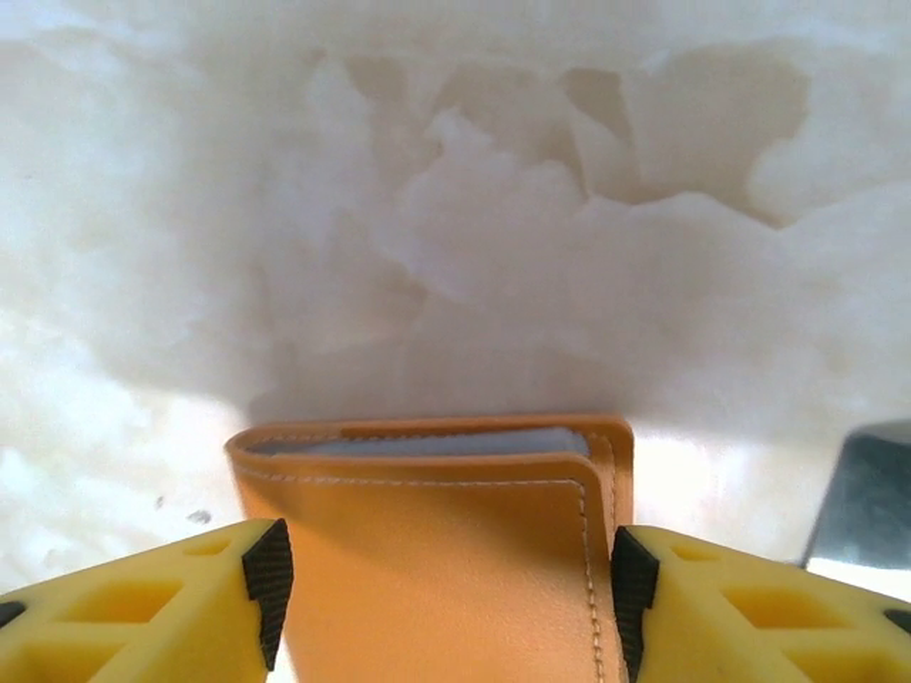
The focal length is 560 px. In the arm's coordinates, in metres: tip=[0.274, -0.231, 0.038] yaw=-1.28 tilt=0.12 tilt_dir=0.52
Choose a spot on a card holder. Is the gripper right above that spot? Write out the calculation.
Card holder: pixel (434, 548)
Where the gripper would land: (452, 517)
Offset right in the image ≈ -0.003 m
Offset up in the image ≈ -0.007 m
Image right, in the arm's axes = (cos(yaw), sin(yaw)) = (cos(-1.28), sin(-1.28)) = (0.287, -0.958)
Image up, in the arm's axes = (-sin(yaw), cos(yaw)) = (0.958, 0.287)
Move = offset right × image right + offset up × image up = -0.003 × (0.287, -0.958) + (-0.007) × (0.958, 0.287) = (-0.008, 0.001) m
Goal = tip + move = (0.274, -0.231) + (-0.008, 0.001) = (0.266, -0.230) m
Length of the move = √((-0.008)² + 0.001²) = 0.008 m
Lined up (within 0.02 m)? 0.008 < 0.02, so yes
